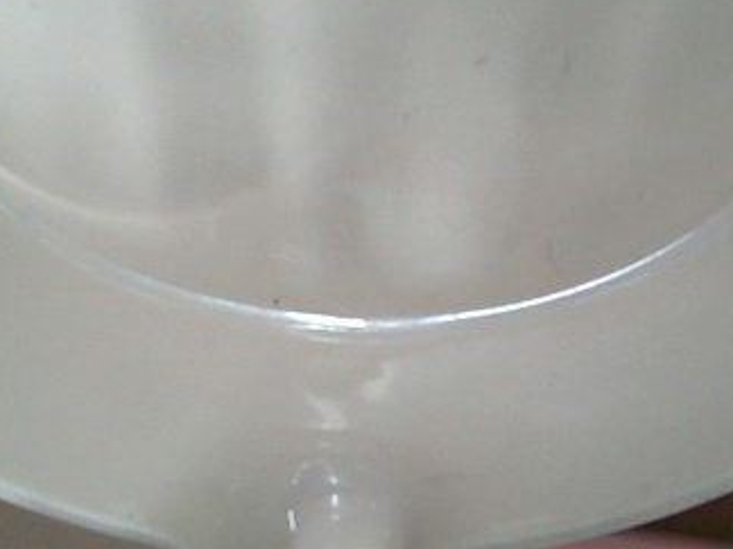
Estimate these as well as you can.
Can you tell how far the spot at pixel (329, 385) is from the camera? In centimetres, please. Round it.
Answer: ~17 cm
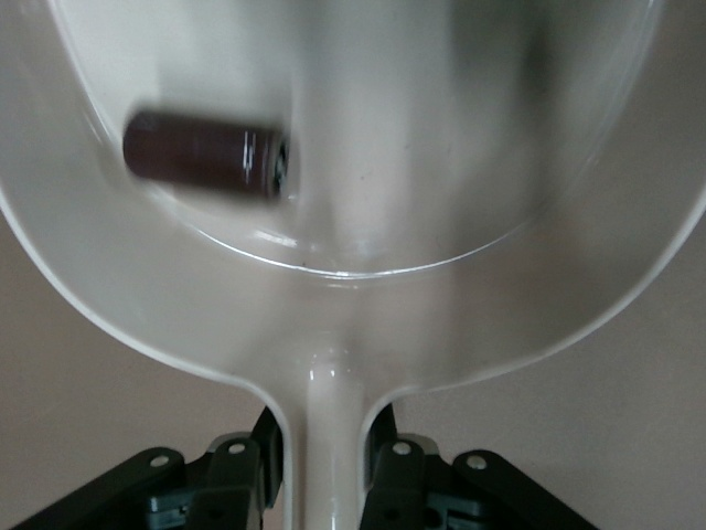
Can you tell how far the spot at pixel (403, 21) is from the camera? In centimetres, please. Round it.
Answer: ~15 cm
